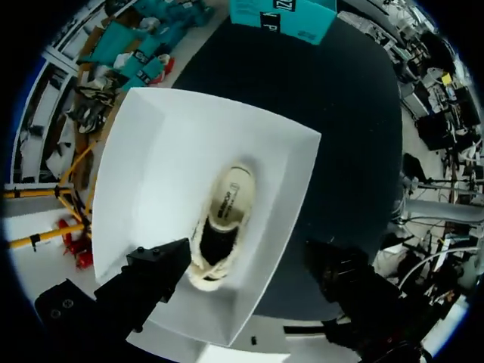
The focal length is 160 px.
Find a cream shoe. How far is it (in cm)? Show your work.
Position in the image: (221, 228)
Edge pixels: (200, 218), (243, 235)
Size in the image = √((243 - 200)² + (235 - 218)²) = 46 px
Actual size ≈ 7.1 cm
Depth = focal length · actual size / size in the image = 160 · 7.1 / 46 = 24.7 cm
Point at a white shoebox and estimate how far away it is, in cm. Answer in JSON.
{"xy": [152, 151], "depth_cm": 30.8}
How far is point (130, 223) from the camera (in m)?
0.298
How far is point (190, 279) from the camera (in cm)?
25.2
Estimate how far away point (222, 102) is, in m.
0.176
